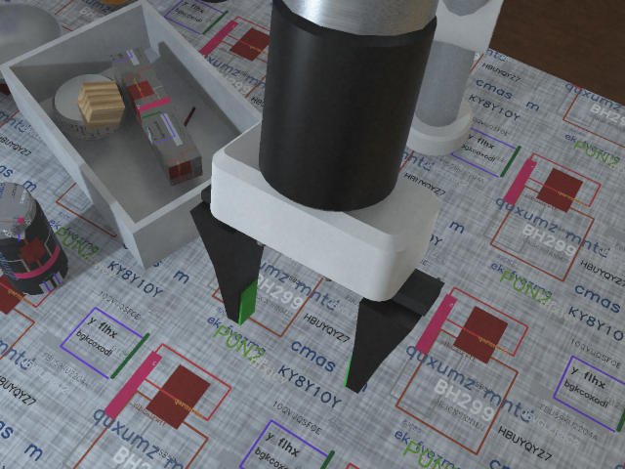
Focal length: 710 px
will need to grip the box located at [156, 116], how wide is it
[millimetres]
45 millimetres.
Give the 3D distance separating the box located at [156, 116] and the block located at [101, 105]. [millimetres]
63 millimetres.
Determine the physical width of the block located at [101, 105]. [millimetres]
53 millimetres.
